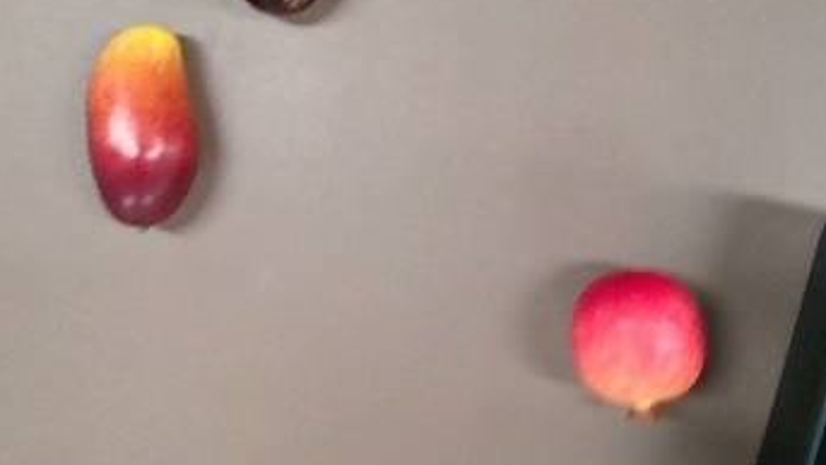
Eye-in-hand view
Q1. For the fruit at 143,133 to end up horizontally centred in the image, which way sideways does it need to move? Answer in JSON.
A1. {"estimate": "right"}

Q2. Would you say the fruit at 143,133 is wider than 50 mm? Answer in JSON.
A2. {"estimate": true}

